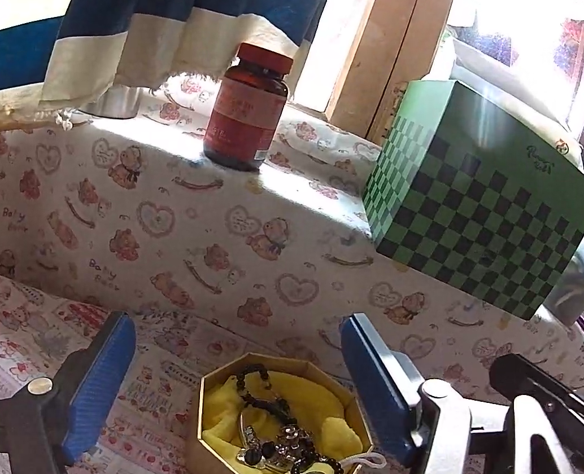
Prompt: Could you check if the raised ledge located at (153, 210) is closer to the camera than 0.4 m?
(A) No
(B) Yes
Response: (B)

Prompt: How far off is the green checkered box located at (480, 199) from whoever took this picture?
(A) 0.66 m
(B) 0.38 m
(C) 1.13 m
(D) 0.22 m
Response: (D)

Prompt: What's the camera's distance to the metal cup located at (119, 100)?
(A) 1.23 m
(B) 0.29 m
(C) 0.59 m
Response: (B)

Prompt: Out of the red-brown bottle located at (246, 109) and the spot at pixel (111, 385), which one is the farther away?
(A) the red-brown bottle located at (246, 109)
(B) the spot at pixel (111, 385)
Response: (A)

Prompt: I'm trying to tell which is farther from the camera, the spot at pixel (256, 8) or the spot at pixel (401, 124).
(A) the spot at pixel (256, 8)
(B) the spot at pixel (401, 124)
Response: (B)

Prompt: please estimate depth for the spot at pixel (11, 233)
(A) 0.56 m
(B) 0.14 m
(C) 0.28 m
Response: (C)

